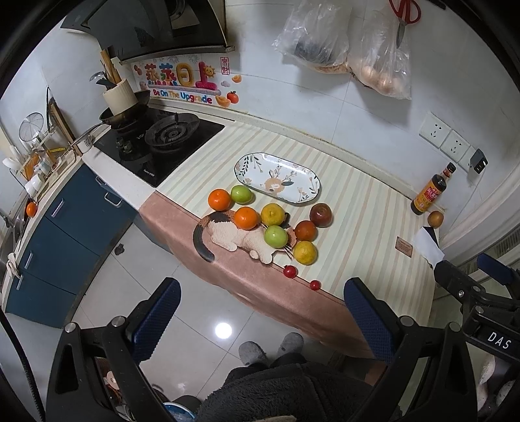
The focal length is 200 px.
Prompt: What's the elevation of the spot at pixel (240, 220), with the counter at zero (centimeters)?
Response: 3.8 centimeters

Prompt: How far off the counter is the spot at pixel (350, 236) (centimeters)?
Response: 0.0 centimeters

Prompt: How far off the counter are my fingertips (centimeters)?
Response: 35.6 centimeters

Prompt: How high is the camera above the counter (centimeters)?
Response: 48.7 centimeters

